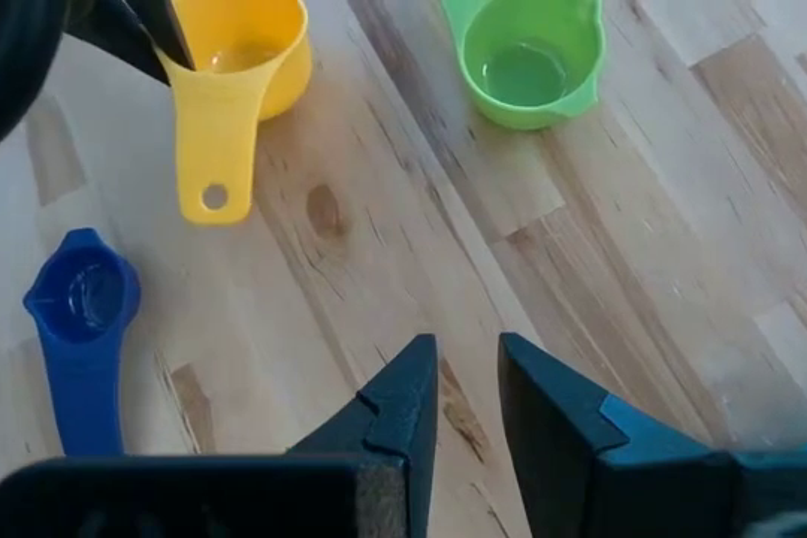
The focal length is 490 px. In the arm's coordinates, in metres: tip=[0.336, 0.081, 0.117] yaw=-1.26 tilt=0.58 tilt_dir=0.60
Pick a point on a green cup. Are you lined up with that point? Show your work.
Green cup: at (528, 42)
Going straight down, the gripper lands at: (498, 361)
Error right in the image ≈ 0.020 m
Error up in the image ≈ 0.162 m
Image right, in the arm's axes = (cos(yaw), sin(yaw)) = (cos(-1.26), sin(-1.26)) = (0.306, -0.952)
Image up, in the arm's axes = (-sin(yaw), cos(yaw)) = (0.952, 0.306)
Move = error right × image right + error up × image up = 0.020 × (0.306, -0.952) + 0.162 × (0.952, 0.306) = (0.160, 0.031) m
Target = tip + move = (0.336, 0.081) + (0.160, 0.031) = (0.496, 0.112) m
Length of the move = √(0.160² + 0.031²) = 0.163 m
Lined up (within 0.02 m)? 0.163 ≥ 0.02, so no
